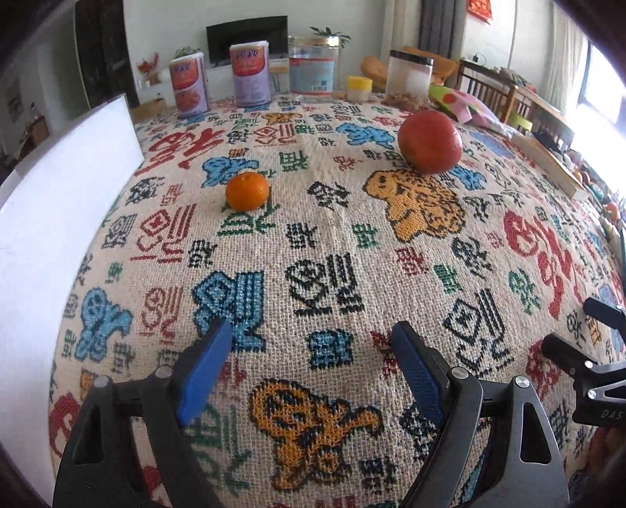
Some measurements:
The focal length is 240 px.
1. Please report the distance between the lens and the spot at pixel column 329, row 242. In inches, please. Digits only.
6.1
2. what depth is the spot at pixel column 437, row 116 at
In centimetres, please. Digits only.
17.3
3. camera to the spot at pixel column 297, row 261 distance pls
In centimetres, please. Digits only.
14.8
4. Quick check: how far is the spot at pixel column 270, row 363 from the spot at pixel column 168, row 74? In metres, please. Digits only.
3.049
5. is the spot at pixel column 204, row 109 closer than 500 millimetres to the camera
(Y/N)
Y
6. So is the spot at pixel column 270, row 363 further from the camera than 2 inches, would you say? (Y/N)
Y
